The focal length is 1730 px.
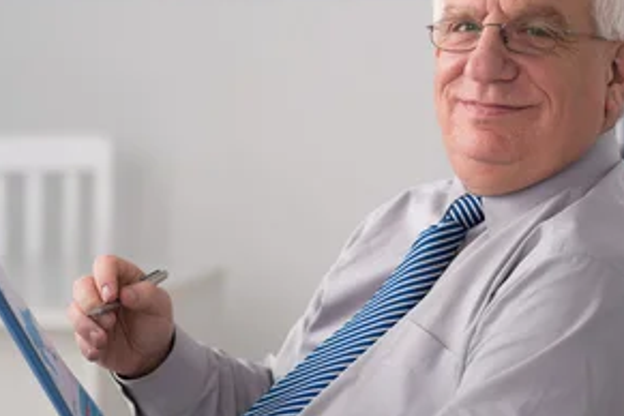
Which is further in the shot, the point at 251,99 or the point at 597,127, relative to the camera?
the point at 251,99

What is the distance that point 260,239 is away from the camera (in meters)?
3.97

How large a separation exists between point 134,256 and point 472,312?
252cm

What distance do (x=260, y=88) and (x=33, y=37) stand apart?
1.79 ft

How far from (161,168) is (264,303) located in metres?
0.39

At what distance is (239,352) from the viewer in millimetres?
3994

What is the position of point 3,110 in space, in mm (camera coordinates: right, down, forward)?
(-721, -228, 4043)

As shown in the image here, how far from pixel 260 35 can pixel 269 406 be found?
7.53ft

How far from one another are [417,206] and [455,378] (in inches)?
14.9

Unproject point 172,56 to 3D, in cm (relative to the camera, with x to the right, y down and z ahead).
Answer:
(-32, -35, 397)

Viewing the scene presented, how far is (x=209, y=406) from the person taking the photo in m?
1.92

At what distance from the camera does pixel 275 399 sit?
1720 millimetres

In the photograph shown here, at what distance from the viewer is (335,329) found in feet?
6.09

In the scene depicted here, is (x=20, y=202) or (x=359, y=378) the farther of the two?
(x=20, y=202)

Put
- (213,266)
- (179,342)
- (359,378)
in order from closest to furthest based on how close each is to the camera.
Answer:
(359,378)
(179,342)
(213,266)

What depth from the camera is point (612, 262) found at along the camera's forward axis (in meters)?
1.50

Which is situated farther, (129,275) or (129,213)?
(129,213)

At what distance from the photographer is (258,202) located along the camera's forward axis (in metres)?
3.96

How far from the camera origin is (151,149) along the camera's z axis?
13.1 ft

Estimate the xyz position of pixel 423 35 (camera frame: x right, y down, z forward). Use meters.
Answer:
(0.25, -0.38, 3.86)

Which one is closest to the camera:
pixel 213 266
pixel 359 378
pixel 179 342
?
pixel 359 378

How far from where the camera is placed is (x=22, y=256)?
156 inches

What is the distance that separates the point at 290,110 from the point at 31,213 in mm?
633
